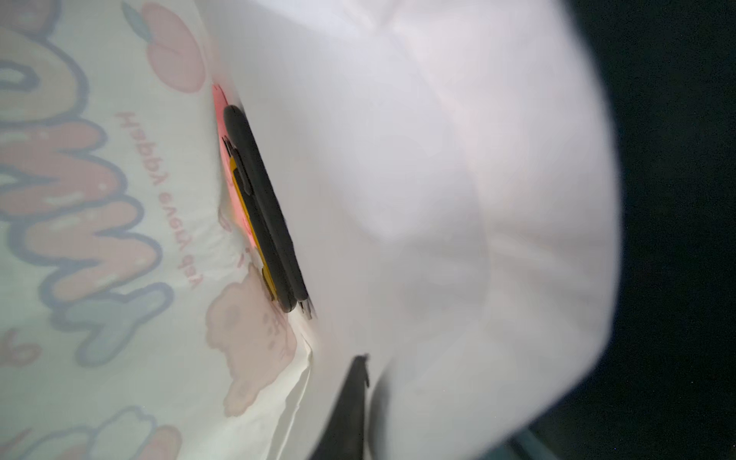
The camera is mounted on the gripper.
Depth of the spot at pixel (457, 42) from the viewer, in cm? 4.8 cm
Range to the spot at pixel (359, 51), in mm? 64 mm
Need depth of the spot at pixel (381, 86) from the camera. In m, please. 0.063 m
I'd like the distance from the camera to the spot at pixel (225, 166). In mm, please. 214 mm
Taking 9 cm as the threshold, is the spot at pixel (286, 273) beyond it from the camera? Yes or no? Yes
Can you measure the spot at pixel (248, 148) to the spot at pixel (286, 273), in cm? 9.1 cm
